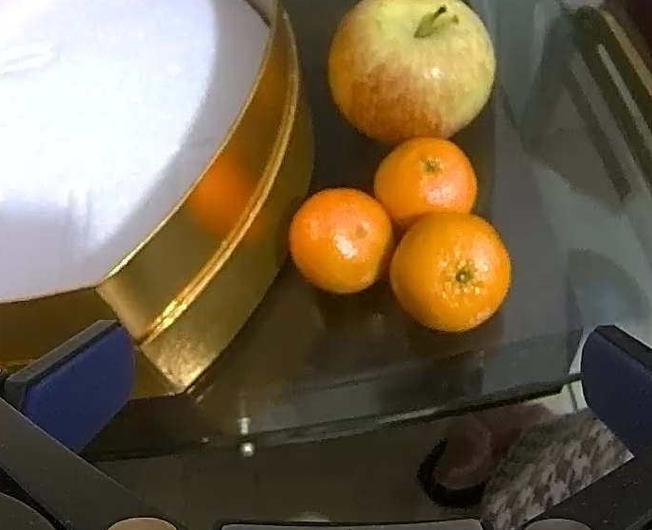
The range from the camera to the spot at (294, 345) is 32.2 centimetres.
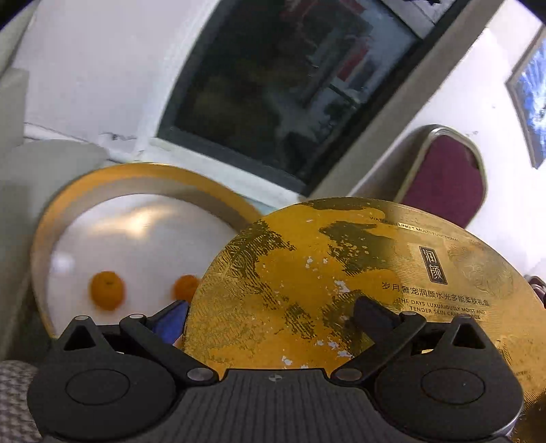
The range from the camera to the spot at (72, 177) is 32.5 centimetres.
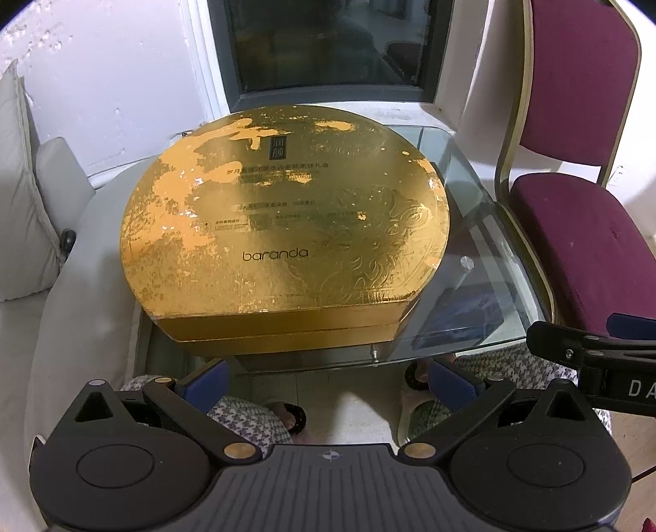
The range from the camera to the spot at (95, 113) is 43.9 centimetres.
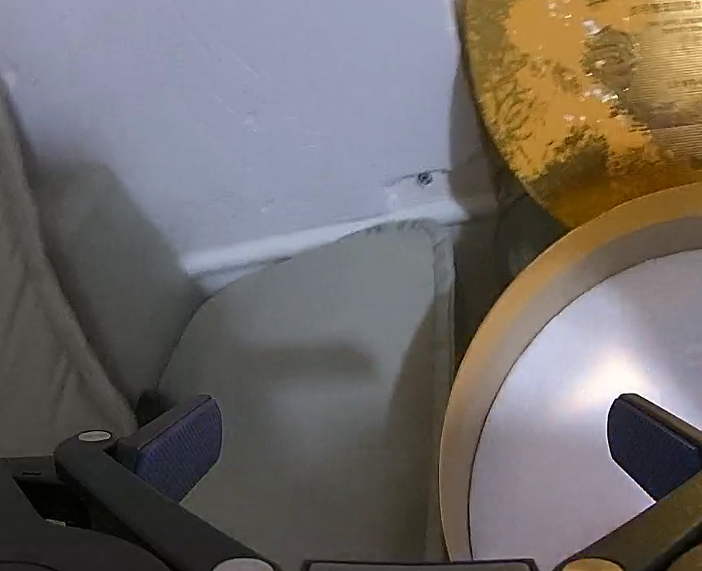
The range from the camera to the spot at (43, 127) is 51.3 centimetres.
